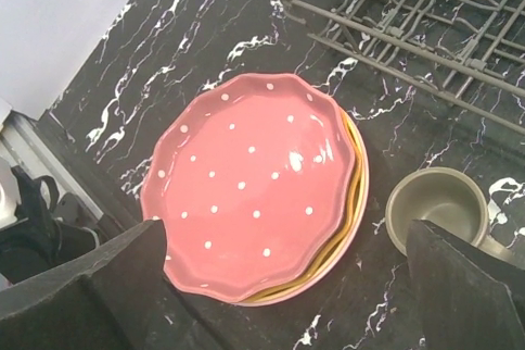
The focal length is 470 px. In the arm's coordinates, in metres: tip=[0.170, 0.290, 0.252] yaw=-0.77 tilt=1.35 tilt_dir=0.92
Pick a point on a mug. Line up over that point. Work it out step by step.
Mug: at (438, 197)
Where the gripper would land: (433, 317)
Offset right in the image ≈ 0.020 m
Offset up in the image ≈ 0.081 m
Image right, in the arm's axes = (cos(yaw), sin(yaw)) = (cos(-0.77), sin(-0.77)) = (0.718, -0.696)
Image up, in the arm's axes = (-sin(yaw), cos(yaw)) = (0.696, 0.718)
Move = offset right × image right + offset up × image up = 0.020 × (0.718, -0.696) + 0.081 × (0.696, 0.718) = (0.071, 0.044) m
Target = tip + move = (0.170, 0.290) + (0.071, 0.044) = (0.241, 0.334) m
Distance to move = √(0.071² + 0.044²) = 0.084 m
Lined up before the move (within 0.02 m)? 0.084 ≥ 0.02, so no
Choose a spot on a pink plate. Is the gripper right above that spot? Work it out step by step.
Pink plate: at (244, 190)
Where the gripper would land: (433, 317)
Offset right in the image ≈ -0.131 m
Offset up in the image ≈ 0.106 m
Image right, in the arm's axes = (cos(yaw), sin(yaw)) = (cos(-0.77), sin(-0.77)) = (0.718, -0.696)
Image up, in the arm's axes = (-sin(yaw), cos(yaw)) = (0.696, 0.718)
Move = offset right × image right + offset up × image up = -0.131 × (0.718, -0.696) + 0.106 × (0.696, 0.718) = (-0.020, 0.167) m
Target = tip + move = (0.170, 0.290) + (-0.020, 0.167) = (0.150, 0.457) m
Distance to move = √((-0.020)² + 0.167²) = 0.168 m
Lined up (within 0.02 m)? 0.168 ≥ 0.02, so no
